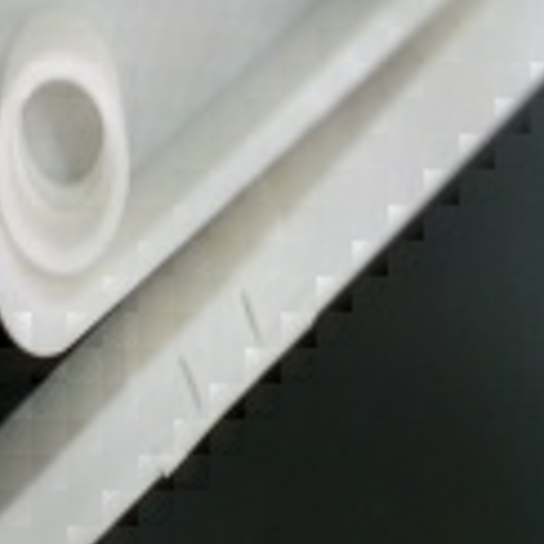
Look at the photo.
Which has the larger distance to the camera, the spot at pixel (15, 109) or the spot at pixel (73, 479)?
the spot at pixel (73, 479)
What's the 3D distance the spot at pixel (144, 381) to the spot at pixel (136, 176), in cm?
3.4 centimetres
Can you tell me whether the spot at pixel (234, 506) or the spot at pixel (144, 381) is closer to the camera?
the spot at pixel (144, 381)
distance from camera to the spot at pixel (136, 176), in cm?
20.3 centimetres
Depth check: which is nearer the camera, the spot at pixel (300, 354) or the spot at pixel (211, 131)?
the spot at pixel (211, 131)
